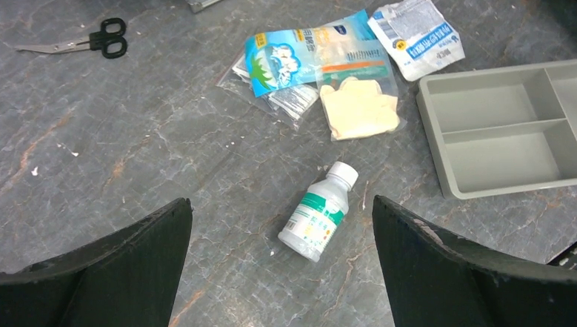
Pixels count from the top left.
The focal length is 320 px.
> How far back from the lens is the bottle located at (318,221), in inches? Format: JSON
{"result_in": 11.9}
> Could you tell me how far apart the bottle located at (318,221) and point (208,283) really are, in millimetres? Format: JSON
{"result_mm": 132}
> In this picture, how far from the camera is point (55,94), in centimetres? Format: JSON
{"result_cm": 39.4}
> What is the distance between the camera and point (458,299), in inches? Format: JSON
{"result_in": 3.0}
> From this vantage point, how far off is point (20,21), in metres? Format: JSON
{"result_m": 0.429}
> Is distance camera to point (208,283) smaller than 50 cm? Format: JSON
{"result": true}
